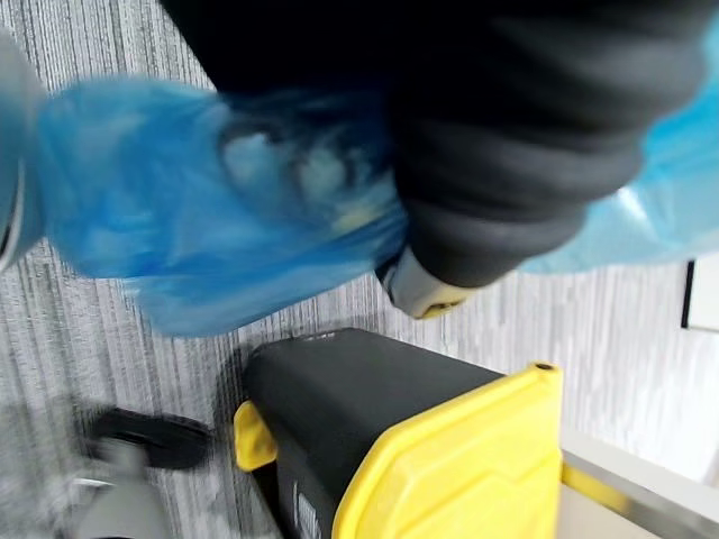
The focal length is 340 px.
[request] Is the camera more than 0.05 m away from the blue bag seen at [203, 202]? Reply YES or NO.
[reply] YES
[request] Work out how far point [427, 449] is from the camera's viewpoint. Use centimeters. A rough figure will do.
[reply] About 25 cm
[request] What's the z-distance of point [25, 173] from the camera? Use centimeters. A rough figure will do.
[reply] About 15 cm
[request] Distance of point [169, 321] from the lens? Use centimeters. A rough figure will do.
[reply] About 13 cm
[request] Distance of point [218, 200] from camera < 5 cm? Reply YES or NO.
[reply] NO
